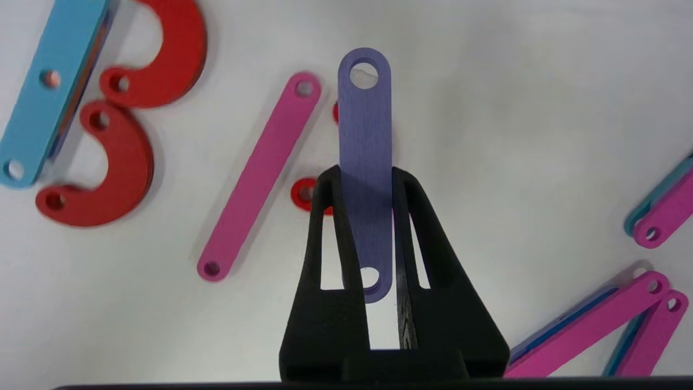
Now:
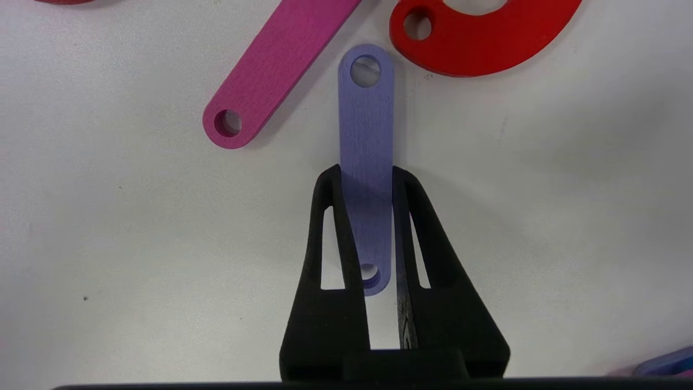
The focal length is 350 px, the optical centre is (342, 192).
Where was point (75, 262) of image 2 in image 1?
[129, 369]
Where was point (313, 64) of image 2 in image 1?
[253, 222]
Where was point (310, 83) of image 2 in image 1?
[254, 233]
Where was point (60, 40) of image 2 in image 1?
[105, 241]
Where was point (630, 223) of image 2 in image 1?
[469, 269]
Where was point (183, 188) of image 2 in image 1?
[190, 308]
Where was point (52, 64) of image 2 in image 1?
[102, 254]
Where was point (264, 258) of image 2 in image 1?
[249, 340]
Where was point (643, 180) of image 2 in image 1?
[467, 242]
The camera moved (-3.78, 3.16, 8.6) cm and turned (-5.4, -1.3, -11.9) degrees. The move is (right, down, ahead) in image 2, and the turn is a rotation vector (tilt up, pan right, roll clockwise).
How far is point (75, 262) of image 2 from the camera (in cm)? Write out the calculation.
In image 1: (129, 369)
Lens distortion: small
With the camera's turn undone = (129, 369) rotated by (5.4, 1.3, 11.9) degrees = (120, 284)
Shift in x = 120 - 75 = 45 px
Pixels from centre = 120 - 342 = -222 px
Depth = (focal length * move right - pixels from centre * move ahead) / shift = (350 * (-3.78) - (-222) * 8.6) / 45 = (-1323 - (-1909.2)) / 45 = 586.2 / 45 = 13.0 cm
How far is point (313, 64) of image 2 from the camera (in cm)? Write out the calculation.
In image 1: (253, 222)
Lens distortion: small
With the camera's turn undone = (253, 222) rotated by (5.4, 1.3, 11.9) degrees = (261, 171)
Shift in y = 171 - 64 = 107 px
Pixels from centre = 171 - 192 = -21 px
Depth = (focal length * move down - pixels from centre * move ahead) / shift = (350 * 3.16 - (-21) * 8.6) / 107 = (1106 - (-180.6)) / 107 = 1286.6 / 107 = 12.0 cm
